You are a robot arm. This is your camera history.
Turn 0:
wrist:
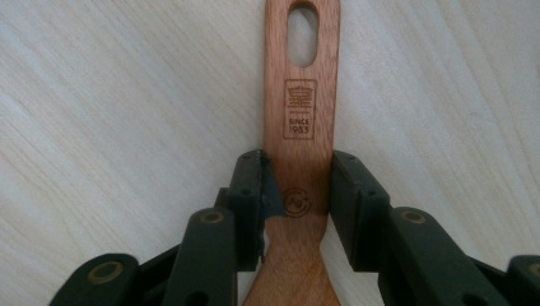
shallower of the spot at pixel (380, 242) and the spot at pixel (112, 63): the spot at pixel (380, 242)
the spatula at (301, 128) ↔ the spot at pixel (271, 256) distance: 4 cm
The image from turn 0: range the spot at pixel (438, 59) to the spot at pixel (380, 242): 7 cm
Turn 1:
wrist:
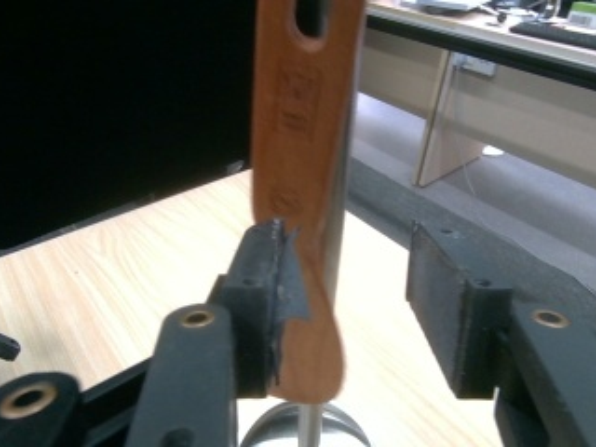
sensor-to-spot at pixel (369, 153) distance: 257 cm
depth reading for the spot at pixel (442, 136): 216 cm
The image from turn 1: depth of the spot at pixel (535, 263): 190 cm
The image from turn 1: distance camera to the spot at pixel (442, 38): 132 cm
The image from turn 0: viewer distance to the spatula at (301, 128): 8 cm
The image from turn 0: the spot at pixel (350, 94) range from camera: 10 cm
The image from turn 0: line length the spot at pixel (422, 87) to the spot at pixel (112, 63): 11 cm
